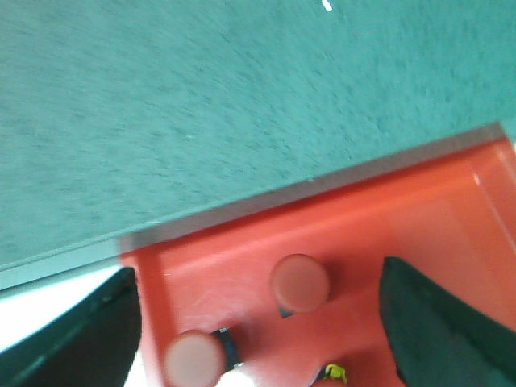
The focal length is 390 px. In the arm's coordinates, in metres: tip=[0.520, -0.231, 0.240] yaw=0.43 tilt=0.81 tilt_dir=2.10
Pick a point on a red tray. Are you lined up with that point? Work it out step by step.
Red tray: pixel (441, 214)
Where the gripper would land if it went straight down: (293, 341)
Offset right in the picture ≈ 0.129 m
Offset up in the picture ≈ 0.094 m
Picture right, in the arm's axes = (cos(yaw), sin(yaw)) = (cos(0.43), sin(0.43)) = (0.909, 0.417)
Picture up, in the arm's axes = (-sin(yaw), cos(yaw)) = (-0.417, 0.909)
Move = offset right × picture right + offset up × picture up = 0.129 × (0.909, 0.417) + 0.094 × (-0.417, 0.909) = (0.078, 0.139) m
Goal = tip + move = (0.520, -0.231) + (0.078, 0.139) = (0.598, -0.092) m
Length of the move = √(0.078² + 0.139²) = 0.159 m
Lined up (within 0.02 m)? 0.159 ≥ 0.02, so no
